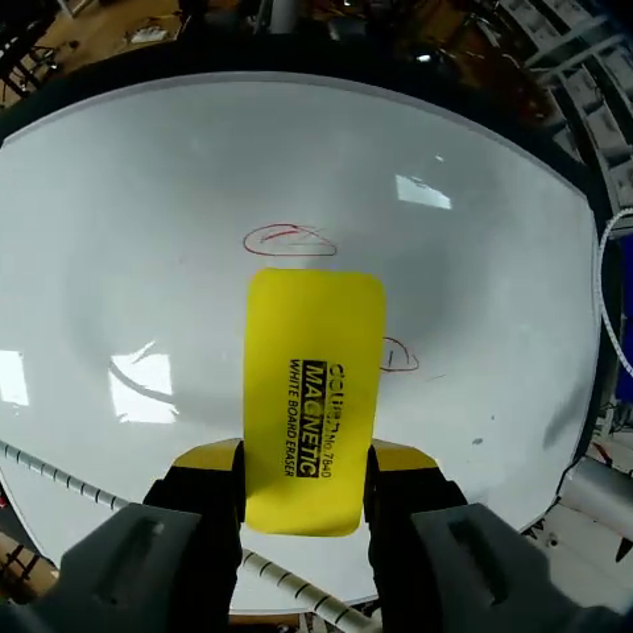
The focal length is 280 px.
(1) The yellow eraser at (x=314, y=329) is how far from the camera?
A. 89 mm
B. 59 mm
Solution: A.
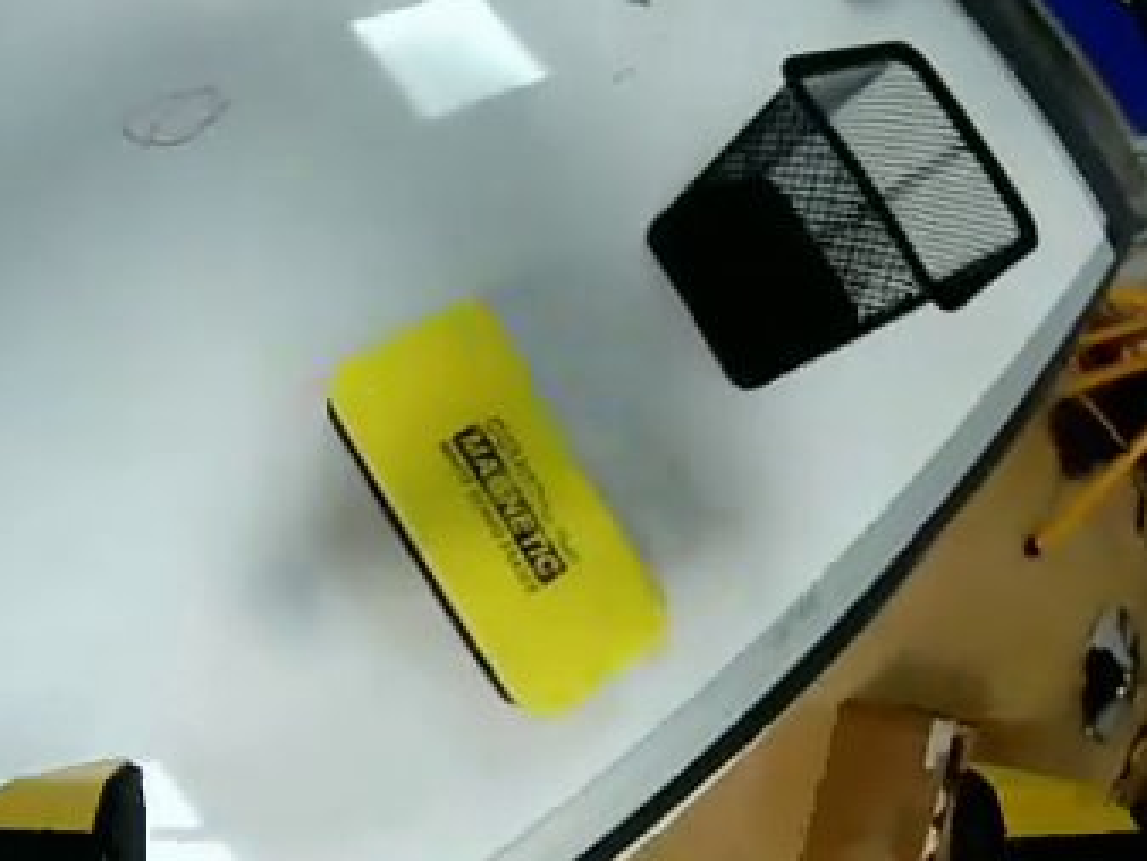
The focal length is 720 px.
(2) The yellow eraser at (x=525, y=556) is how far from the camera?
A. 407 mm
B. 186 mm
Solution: B.
